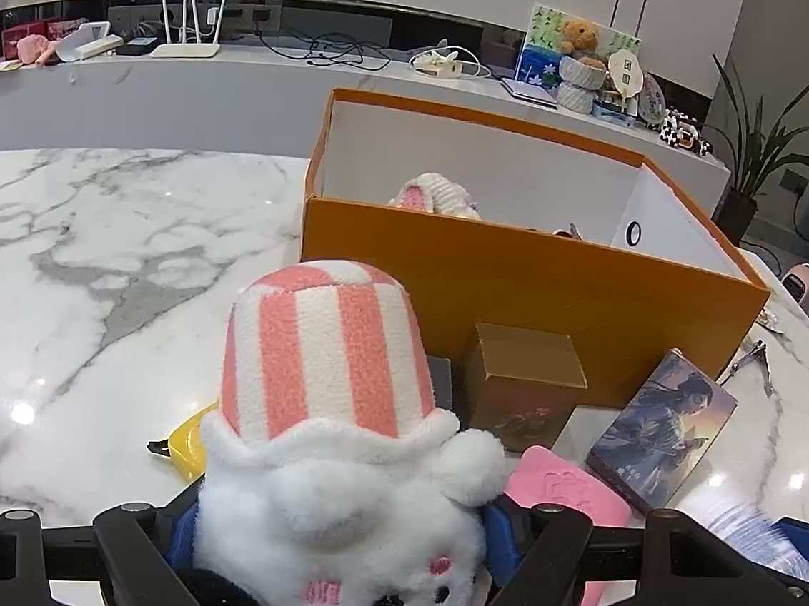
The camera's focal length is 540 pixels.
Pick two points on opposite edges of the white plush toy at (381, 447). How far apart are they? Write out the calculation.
True size ≈ 6.8 cm
Edge pixels: (202, 437), (503, 455)
Apparent size = √((503 − 202)² + (455 − 437)²) = 302 px
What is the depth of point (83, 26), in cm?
132.1
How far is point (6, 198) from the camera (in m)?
0.45
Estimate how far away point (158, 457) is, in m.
0.26
